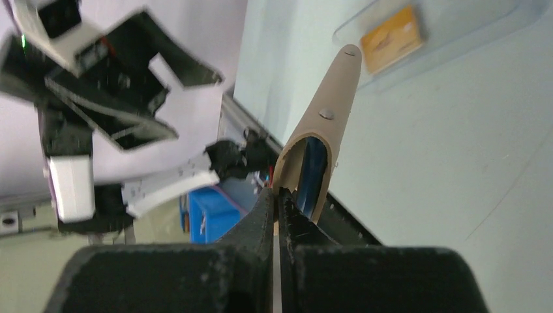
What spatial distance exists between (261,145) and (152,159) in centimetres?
41.2

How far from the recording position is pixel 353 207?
488mm

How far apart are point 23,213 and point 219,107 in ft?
2.039

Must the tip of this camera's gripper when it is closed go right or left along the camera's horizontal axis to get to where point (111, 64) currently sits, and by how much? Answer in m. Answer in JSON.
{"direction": "left", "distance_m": 0.184}

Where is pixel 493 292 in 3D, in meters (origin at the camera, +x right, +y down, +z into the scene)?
(0.248, 0.155, 0.320)

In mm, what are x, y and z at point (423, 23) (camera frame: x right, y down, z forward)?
(184, -170, 352)

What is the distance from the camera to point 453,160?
341 millimetres

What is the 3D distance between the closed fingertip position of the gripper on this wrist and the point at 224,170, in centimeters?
46.2

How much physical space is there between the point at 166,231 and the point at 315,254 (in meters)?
1.568

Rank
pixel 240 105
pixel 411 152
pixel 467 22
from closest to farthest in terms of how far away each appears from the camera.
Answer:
pixel 467 22
pixel 411 152
pixel 240 105

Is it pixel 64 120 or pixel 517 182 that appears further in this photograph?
pixel 64 120

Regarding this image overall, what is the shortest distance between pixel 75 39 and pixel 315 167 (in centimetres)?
30.2

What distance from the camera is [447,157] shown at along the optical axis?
34.6cm

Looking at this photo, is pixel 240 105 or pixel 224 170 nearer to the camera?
pixel 224 170

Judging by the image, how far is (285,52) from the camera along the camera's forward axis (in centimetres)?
60.2

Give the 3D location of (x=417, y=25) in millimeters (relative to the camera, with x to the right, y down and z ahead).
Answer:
(175, -167, 350)

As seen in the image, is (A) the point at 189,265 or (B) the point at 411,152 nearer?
(A) the point at 189,265

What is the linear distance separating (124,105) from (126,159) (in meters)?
0.647

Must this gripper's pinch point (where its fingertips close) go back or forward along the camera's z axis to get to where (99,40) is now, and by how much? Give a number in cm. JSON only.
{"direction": "forward", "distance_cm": 14.6}

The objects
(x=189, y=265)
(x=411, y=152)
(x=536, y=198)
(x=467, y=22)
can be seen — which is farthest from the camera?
(x=411, y=152)

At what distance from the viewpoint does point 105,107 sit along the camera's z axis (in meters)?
0.268

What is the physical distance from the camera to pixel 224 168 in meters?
0.594

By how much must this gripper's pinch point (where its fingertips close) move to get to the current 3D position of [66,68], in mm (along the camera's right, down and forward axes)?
(-202, -103, 115)

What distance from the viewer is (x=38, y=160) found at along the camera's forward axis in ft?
2.392

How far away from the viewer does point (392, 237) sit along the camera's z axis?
426mm

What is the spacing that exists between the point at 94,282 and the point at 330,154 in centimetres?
10.0

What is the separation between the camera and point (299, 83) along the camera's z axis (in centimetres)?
57.4
